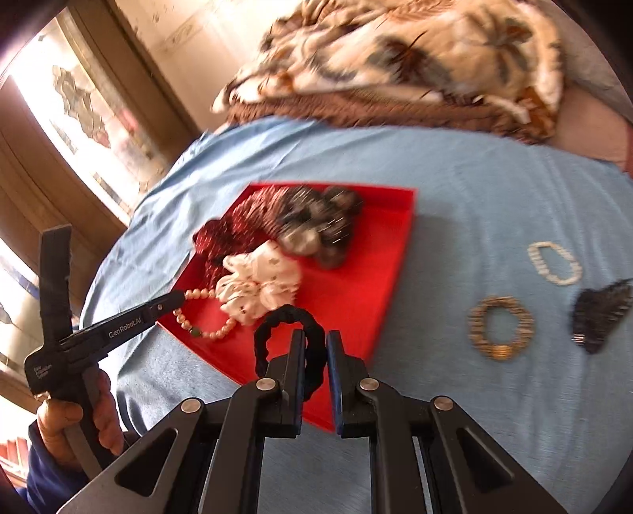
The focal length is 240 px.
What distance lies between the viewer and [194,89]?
0.843 metres

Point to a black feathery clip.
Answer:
(597, 312)

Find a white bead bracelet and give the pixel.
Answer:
(554,263)

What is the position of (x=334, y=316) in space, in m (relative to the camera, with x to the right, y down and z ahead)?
(0.020, 0.039, 0.216)

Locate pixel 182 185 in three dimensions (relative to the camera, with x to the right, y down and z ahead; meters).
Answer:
(-0.331, -0.224, 0.530)

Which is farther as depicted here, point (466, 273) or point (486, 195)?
point (486, 195)

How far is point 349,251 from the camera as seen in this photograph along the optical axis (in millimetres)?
252

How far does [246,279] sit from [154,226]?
0.384 m

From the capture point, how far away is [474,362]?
0.153m

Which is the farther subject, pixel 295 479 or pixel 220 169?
pixel 220 169

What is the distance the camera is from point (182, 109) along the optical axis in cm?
84.9

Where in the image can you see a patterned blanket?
(396, 59)

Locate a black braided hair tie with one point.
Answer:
(273,322)

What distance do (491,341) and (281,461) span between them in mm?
200

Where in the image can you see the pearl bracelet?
(207, 335)

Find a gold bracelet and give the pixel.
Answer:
(501, 328)

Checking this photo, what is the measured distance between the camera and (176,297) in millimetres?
215

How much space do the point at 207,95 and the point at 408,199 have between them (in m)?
1.154

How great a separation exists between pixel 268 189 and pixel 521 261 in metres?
0.318

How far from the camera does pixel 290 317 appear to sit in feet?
0.451

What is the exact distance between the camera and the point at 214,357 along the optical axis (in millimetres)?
229

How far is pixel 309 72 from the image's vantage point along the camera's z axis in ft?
1.180

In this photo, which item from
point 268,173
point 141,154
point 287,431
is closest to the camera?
point 287,431
